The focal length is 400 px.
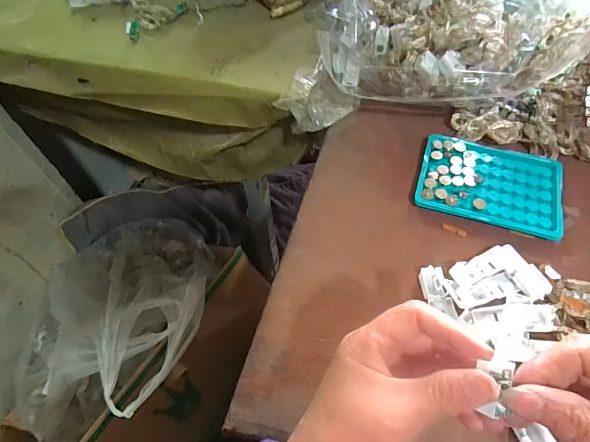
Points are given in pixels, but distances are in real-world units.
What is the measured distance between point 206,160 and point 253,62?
159 mm

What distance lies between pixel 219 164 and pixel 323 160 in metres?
0.204

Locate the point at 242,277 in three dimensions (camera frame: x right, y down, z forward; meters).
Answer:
(-0.084, 0.089, 0.641)

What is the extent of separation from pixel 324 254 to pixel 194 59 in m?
0.292

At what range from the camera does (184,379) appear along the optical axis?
1.872 feet

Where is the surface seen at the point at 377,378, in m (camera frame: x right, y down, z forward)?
(0.043, 0.082, 0.208)

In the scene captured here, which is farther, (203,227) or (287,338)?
(203,227)

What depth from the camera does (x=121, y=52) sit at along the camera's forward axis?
510mm

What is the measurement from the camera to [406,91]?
18.15 inches

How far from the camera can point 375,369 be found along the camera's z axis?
214 millimetres

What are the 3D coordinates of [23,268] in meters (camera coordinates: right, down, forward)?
(-0.461, 0.081, 0.684)

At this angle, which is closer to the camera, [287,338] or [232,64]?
[287,338]

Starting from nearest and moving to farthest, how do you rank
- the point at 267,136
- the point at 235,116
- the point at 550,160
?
1. the point at 550,160
2. the point at 235,116
3. the point at 267,136

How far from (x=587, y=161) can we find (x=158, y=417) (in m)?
0.605

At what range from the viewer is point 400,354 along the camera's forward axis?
0.236 m

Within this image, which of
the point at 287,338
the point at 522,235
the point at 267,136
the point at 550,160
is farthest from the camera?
the point at 267,136

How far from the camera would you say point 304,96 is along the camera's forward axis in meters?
0.434

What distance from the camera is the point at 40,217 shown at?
0.706 meters

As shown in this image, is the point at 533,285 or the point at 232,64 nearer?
the point at 533,285

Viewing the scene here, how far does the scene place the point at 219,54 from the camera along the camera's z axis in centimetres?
48.5

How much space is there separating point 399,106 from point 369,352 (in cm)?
35.2

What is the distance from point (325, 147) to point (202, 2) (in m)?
0.296

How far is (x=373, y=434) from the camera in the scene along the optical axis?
19.4cm
